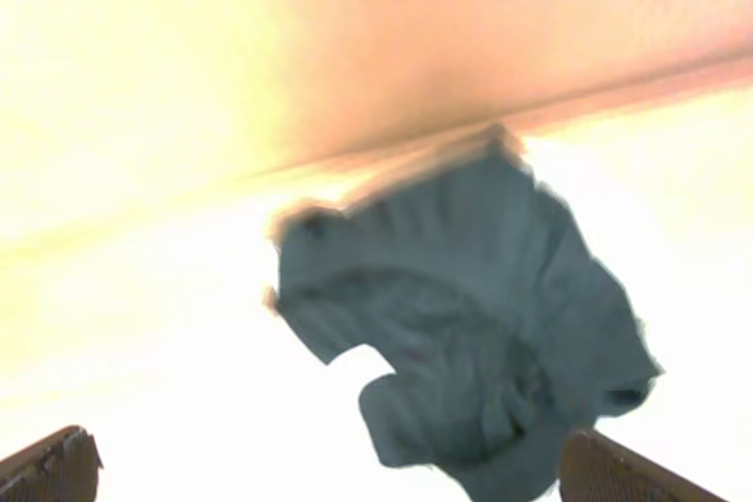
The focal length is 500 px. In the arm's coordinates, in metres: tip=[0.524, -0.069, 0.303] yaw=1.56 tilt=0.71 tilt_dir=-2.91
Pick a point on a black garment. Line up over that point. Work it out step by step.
Black garment: at (448, 275)
Spot straight below the gripper: (398, 422)
Error right in the image: about 0.031 m
Error up in the image: about 0.082 m
Image right, in the arm's axes = (cos(yaw), sin(yaw)) = (cos(1.56), sin(1.56)) = (0.011, 1.000)
Image up, in the arm's axes = (-sin(yaw), cos(yaw)) = (-1.000, 0.011)
Move = error right * image right + error up * image up = 0.031 * (0.011, 1.000) + 0.082 * (-1.000, 0.011) = (-0.082, 0.032) m
Target = tip + move = (0.524, -0.069) + (-0.082, 0.032) = (0.442, -0.037) m
Distance to move = sqrt((-0.082)^2 + 0.032^2) = 0.088 m
Already lined up (within 0.02 m)? 0.088 >= 0.02, so no
